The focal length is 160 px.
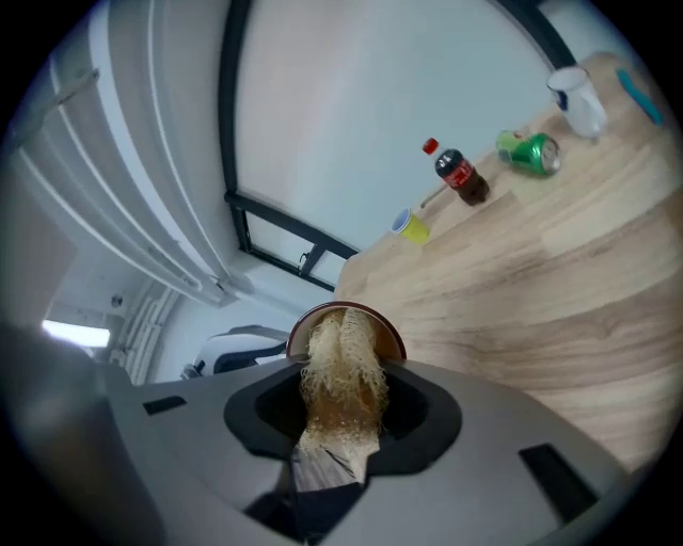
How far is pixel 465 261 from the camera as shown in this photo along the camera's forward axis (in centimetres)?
25.6

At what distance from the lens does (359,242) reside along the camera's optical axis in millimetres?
1292

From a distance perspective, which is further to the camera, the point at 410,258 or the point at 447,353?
the point at 410,258

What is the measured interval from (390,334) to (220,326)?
3.001 metres

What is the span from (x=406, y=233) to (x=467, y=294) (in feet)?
0.699

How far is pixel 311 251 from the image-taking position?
154.1 cm

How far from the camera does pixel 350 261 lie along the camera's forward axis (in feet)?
2.966

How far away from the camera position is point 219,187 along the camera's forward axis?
0.939 meters

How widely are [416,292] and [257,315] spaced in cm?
269.4

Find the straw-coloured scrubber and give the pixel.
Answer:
(343, 384)

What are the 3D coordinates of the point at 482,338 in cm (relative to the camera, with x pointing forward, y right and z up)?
(17.7, 19.7, -9.1)

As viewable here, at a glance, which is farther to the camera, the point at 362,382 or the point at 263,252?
the point at 263,252

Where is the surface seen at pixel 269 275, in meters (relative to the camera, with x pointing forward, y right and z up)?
(1.925, -0.936, -0.017)

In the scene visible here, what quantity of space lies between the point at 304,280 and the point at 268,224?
92.5 cm

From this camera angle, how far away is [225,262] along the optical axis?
5.645 feet

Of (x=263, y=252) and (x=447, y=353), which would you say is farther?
(x=263, y=252)

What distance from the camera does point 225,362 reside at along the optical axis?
0.120m

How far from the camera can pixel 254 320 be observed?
7.861ft
